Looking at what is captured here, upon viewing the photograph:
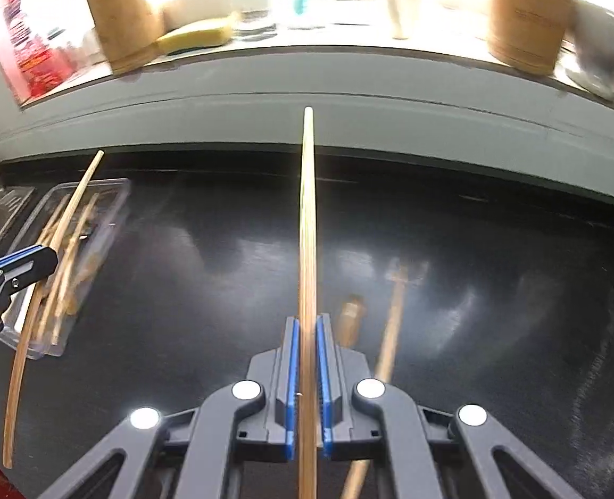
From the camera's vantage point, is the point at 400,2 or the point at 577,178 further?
the point at 577,178

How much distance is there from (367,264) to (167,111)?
337 mm

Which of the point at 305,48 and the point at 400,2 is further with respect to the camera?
the point at 305,48

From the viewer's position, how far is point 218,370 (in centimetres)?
27.6

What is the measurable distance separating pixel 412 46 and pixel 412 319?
274 mm

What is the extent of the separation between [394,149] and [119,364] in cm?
39.2

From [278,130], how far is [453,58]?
22.7cm

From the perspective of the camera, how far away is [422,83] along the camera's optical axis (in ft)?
0.97

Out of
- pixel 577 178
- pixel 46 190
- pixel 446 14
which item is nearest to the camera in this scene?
pixel 446 14

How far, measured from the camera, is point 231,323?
30.4cm

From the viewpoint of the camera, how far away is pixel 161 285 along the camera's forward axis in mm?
338

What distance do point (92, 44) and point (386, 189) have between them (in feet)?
1.79

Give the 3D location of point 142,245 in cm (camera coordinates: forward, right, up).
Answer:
(37.8, -20.8, 0.5)

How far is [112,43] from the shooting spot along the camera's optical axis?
30.3 centimetres

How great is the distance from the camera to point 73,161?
1.676 ft

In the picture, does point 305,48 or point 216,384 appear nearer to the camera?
point 216,384

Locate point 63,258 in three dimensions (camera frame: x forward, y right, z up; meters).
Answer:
(0.361, -0.338, -0.014)

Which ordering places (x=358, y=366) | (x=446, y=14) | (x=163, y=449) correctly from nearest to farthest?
(x=163, y=449) → (x=358, y=366) → (x=446, y=14)

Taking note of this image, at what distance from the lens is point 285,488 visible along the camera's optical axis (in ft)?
0.68

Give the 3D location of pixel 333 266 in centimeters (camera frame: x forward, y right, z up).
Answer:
(33.2, 2.7, -1.8)

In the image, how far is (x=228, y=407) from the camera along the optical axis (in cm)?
7.1

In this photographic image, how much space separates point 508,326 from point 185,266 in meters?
0.35

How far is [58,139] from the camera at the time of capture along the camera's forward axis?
487mm
